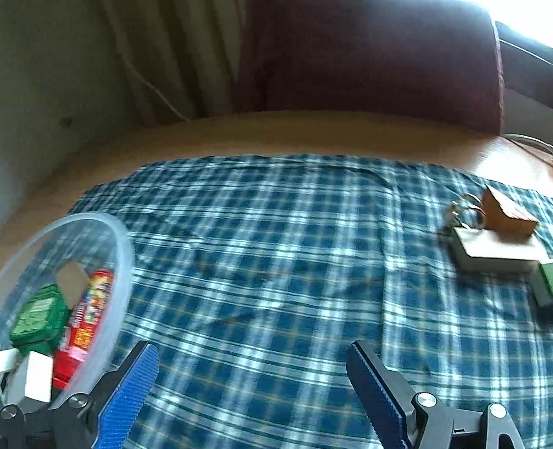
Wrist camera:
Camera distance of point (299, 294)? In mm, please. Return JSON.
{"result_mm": 160}
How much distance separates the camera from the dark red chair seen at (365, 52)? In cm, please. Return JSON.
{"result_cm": 36.5}
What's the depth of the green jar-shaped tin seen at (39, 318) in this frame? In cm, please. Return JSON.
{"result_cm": 12.3}
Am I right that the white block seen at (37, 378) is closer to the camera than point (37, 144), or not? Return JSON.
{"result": true}
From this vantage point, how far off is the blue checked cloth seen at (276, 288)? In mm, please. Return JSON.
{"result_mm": 165}
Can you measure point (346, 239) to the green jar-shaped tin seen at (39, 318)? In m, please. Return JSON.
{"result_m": 0.222}
